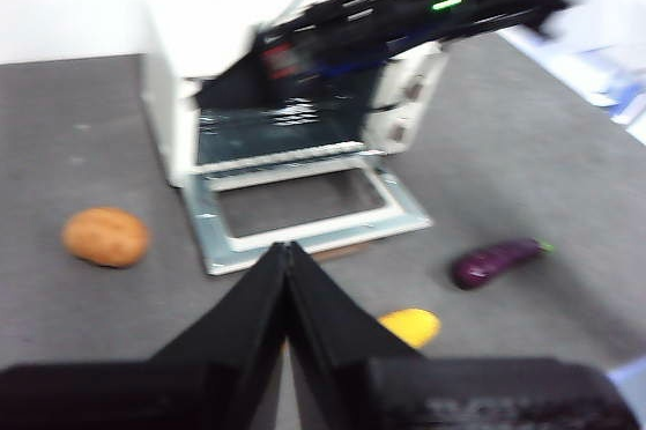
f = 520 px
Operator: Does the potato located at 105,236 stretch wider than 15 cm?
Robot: No
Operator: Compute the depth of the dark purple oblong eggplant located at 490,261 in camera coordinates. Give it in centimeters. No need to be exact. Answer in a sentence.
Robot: Measured from the camera, the dark purple oblong eggplant located at 490,261 is 65 cm away.
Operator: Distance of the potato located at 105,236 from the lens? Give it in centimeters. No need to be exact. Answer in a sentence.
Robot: The potato located at 105,236 appears at a camera distance of 58 cm.
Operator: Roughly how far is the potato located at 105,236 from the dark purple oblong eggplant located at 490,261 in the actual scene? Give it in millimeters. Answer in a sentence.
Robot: In the real scene, the potato located at 105,236 and the dark purple oblong eggplant located at 490,261 are separated by 459 mm, point to point.
